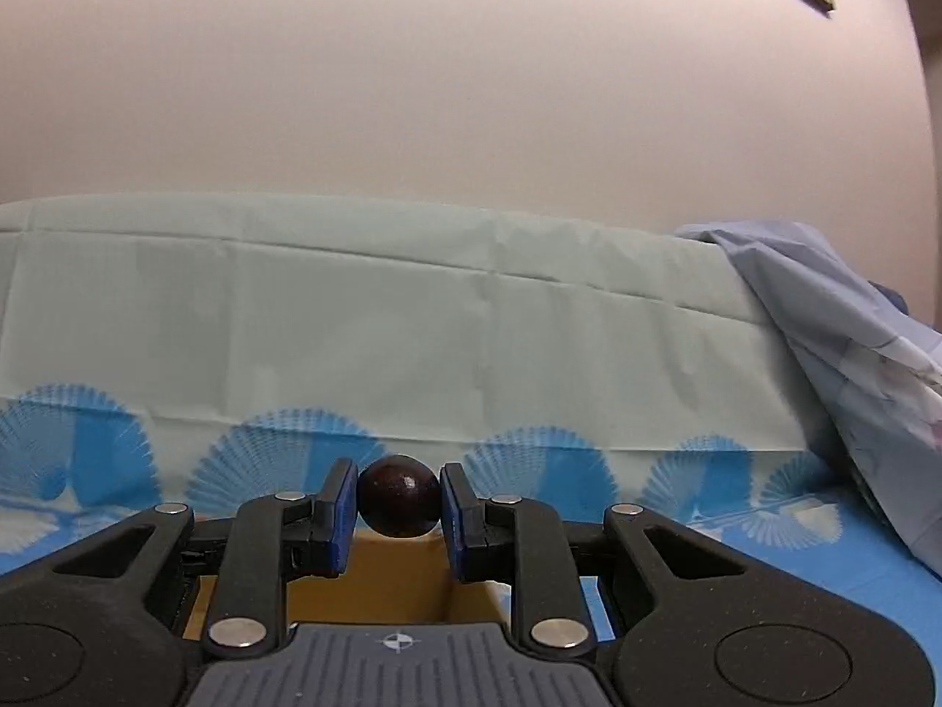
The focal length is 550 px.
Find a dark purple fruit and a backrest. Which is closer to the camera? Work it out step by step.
Dark purple fruit: at (398, 493), depth ≈ 12.9 cm
Backrest: at (151, 348), depth ≈ 61.4 cm
Compare the depths: 12.9 < 61.4
Answer: dark purple fruit
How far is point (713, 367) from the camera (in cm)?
74.9
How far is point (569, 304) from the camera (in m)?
0.715
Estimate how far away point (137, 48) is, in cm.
72.6
